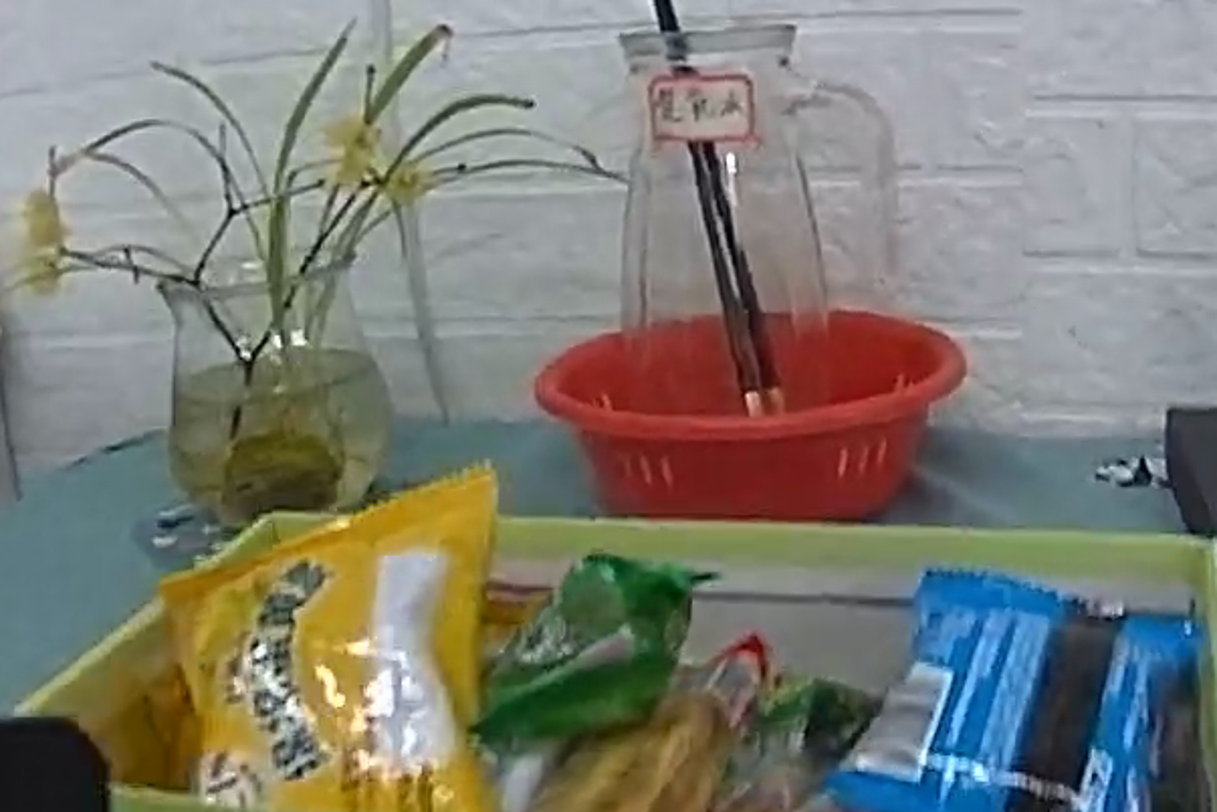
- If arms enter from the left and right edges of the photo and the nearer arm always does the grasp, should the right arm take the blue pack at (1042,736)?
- yes
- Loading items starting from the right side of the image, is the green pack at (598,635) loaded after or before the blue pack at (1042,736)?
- after
